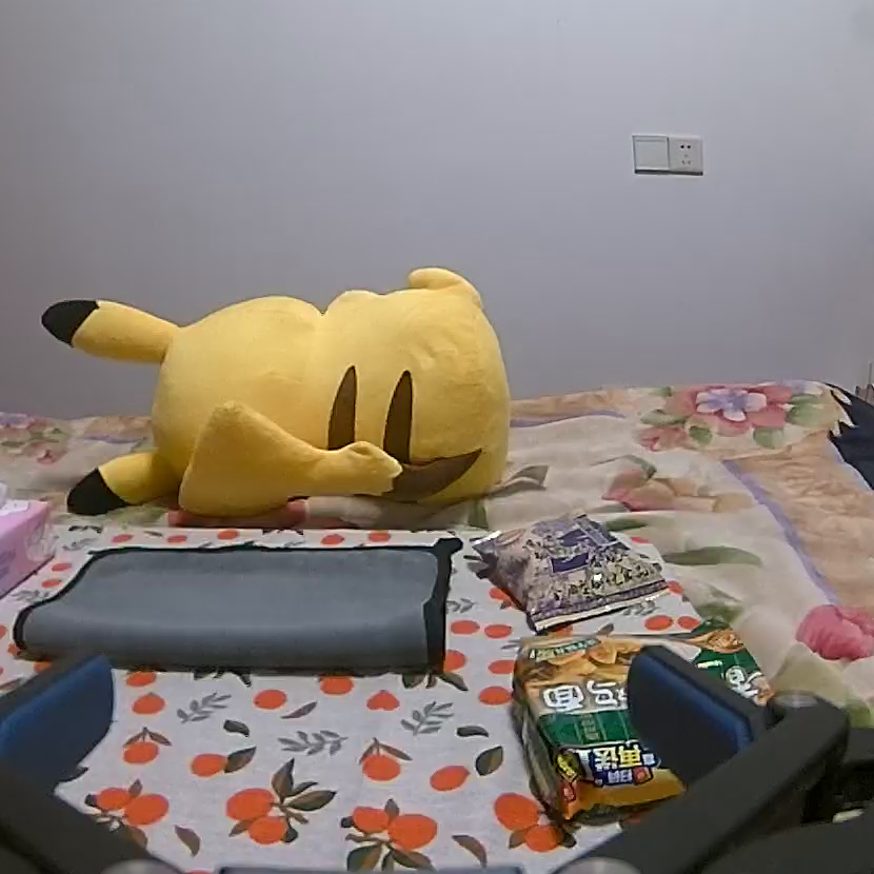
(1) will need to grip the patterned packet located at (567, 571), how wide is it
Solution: 109 mm
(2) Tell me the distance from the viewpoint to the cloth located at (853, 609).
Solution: 541 mm
